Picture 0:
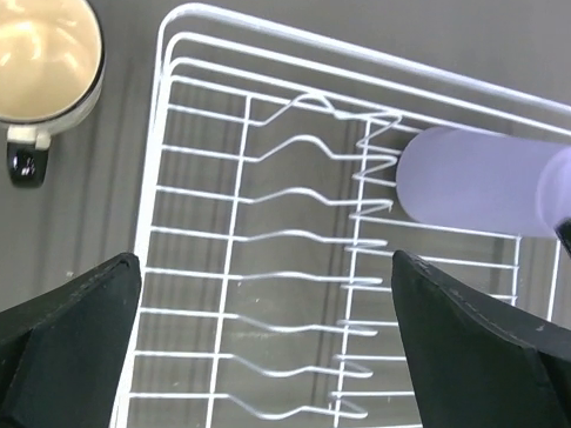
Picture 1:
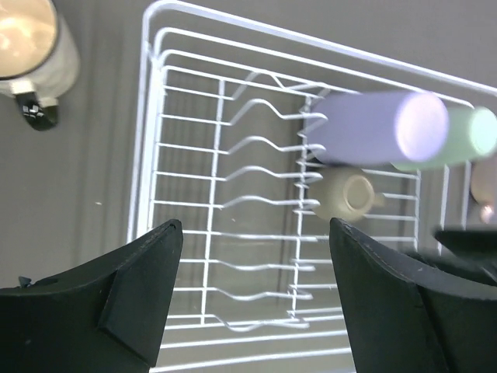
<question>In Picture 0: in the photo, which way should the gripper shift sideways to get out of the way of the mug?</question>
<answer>right</answer>
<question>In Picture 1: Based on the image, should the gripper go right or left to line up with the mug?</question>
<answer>right</answer>
